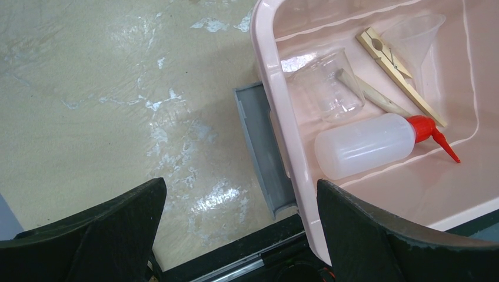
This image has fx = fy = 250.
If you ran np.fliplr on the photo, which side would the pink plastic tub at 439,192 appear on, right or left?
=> left
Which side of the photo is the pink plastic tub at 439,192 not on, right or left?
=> left
